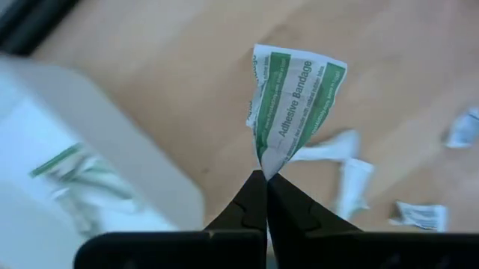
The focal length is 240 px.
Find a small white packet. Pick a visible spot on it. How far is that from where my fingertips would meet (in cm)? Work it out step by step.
Where the fingertips would meet: pixel (263, 179), depth ≈ 11.0 cm
Small white packet: pixel (426, 217), depth ≈ 23.8 cm
Ahead = object depth - fingertip depth = 23.8 - 11.0 = 12.8 cm
Right of the fingertips ≈ 17.4 cm
Down from the fingertips ≈ 6.0 cm
Distance = √(ahead² + right² + down²) = √(12.8² + 17.4² + 6.0²) = 22.4 cm
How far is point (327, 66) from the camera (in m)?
0.09
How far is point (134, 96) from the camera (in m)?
0.21
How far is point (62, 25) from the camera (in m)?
0.19
